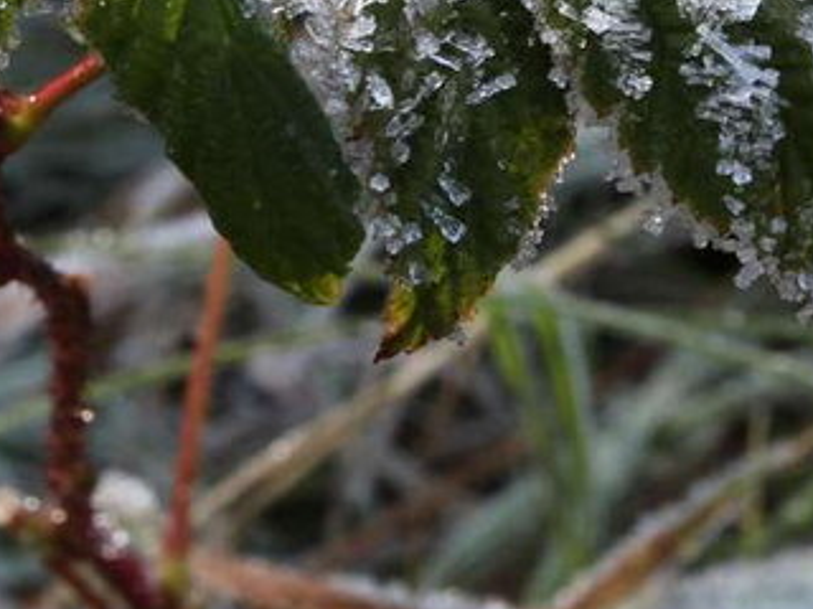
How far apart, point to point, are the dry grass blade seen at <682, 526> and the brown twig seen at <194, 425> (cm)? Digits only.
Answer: 5.8
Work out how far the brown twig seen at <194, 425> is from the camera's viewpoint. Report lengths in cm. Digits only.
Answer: 23.8
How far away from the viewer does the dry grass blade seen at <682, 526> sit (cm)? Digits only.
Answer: 27.5
